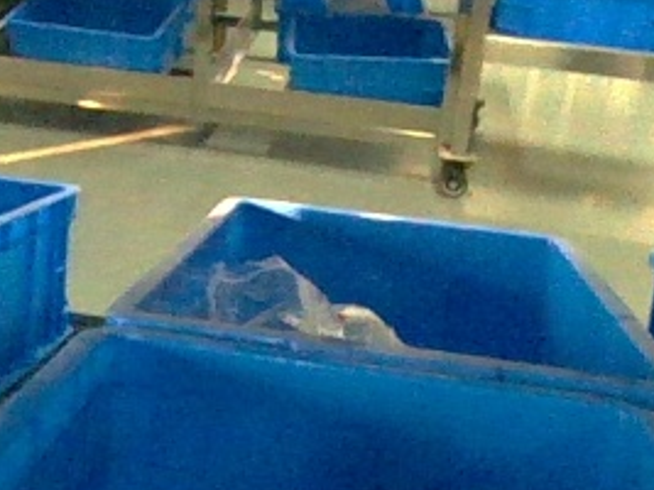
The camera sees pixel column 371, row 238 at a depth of 102.1 cm.
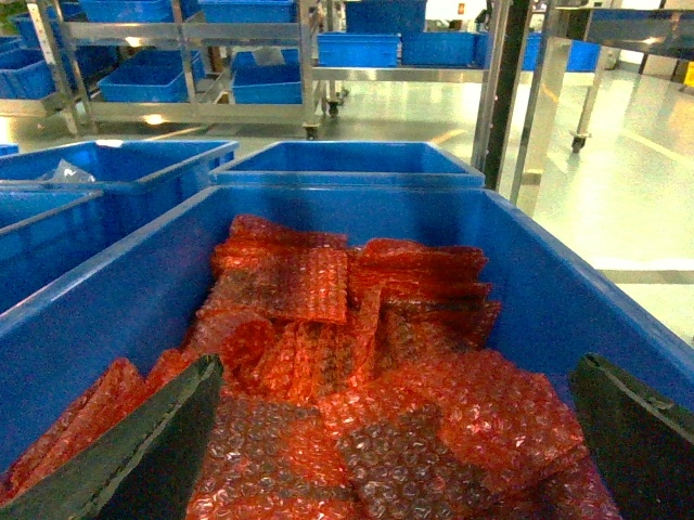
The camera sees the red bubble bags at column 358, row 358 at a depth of 34.0 cm.
